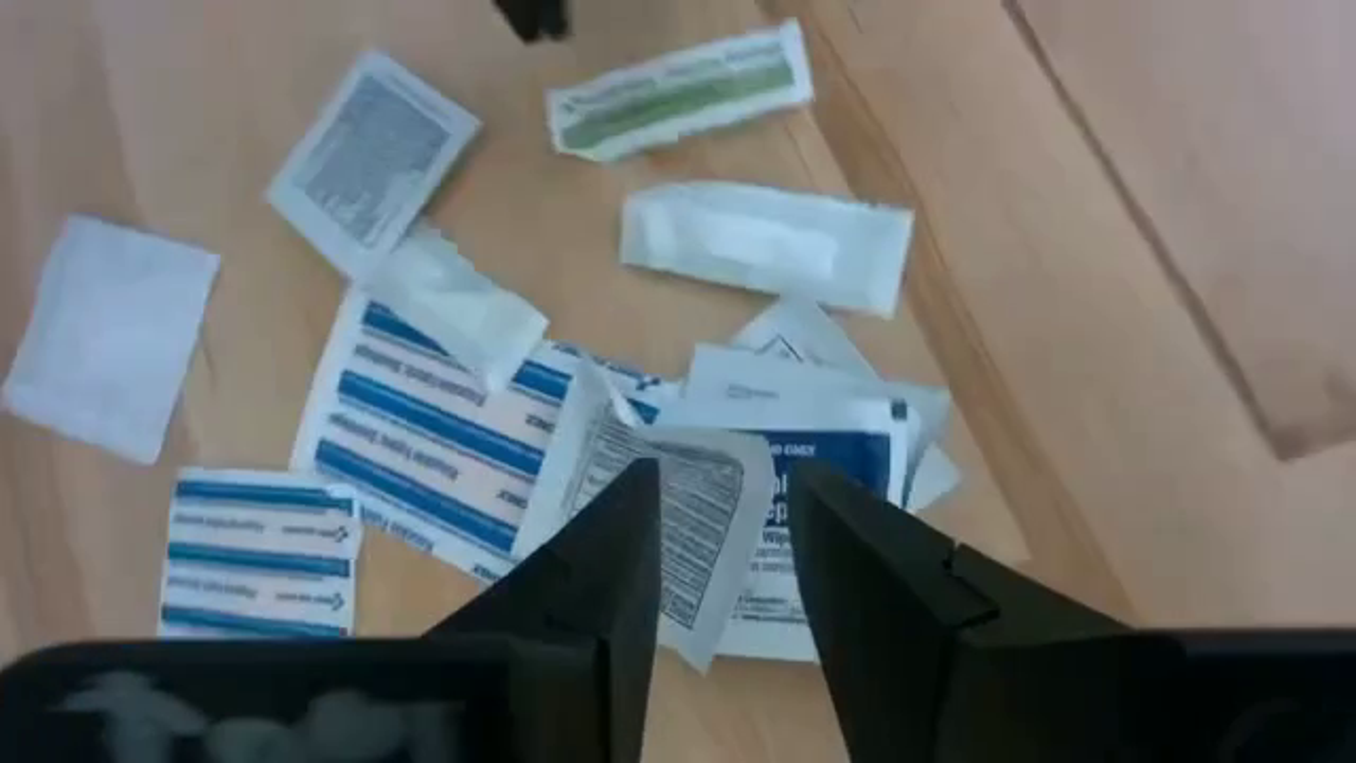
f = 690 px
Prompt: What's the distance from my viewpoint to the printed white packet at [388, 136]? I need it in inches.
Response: Approx. 6.9in.

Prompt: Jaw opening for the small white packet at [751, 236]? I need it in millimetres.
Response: Approx. 22mm.

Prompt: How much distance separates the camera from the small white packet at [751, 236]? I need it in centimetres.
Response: Approx. 14.8cm.

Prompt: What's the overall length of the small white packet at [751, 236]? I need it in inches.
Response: Approx. 2.4in.

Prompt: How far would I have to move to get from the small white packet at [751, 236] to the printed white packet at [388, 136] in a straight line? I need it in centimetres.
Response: Approx. 9.8cm.

